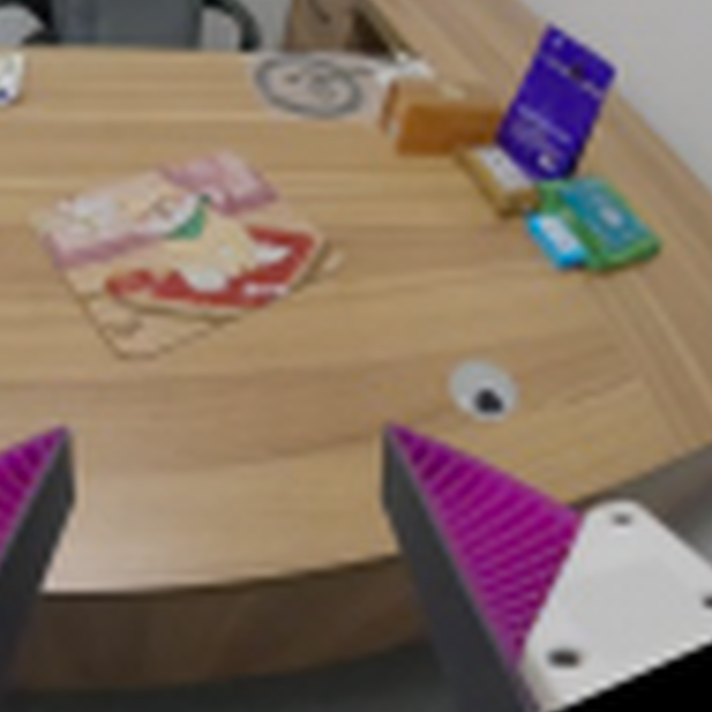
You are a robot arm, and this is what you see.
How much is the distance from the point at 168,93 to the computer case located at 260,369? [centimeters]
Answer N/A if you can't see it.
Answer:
N/A
Who's farther from the camera here, the wooden table located at 108,408 or the point at 311,183? Answer N/A if you can't see it.
Answer:
Looks like the point at 311,183.
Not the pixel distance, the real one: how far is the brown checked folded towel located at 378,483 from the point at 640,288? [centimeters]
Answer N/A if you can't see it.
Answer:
N/A
Please tell me the depth of the point at 468,603 as seen from the camera. [centimeters]
Answer:
10.4 centimeters.
Give a pixel on the purple box, and its distance along the optical axis in centimeters. Answer N/A if you can't see it.
Answer:
558,101, 81.0 centimeters
how much farther is the point at 78,3 compared to the point at 378,400
[centimeters]
Answer:
It's 56.5 centimeters farther away.
